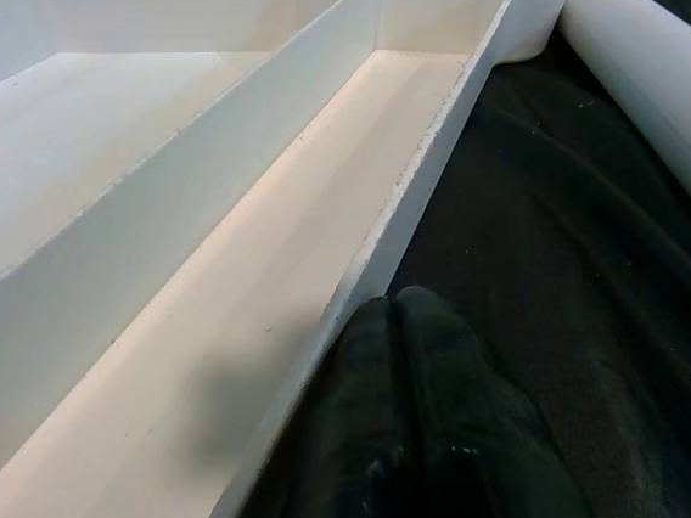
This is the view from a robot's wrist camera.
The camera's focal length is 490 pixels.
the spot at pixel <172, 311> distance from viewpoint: 140 millimeters
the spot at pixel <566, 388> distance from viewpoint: 120 millimeters
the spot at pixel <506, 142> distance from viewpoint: 199 millimeters
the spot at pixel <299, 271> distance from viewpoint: 152 millimeters
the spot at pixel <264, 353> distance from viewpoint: 131 millimeters
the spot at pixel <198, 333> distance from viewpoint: 135 millimeters
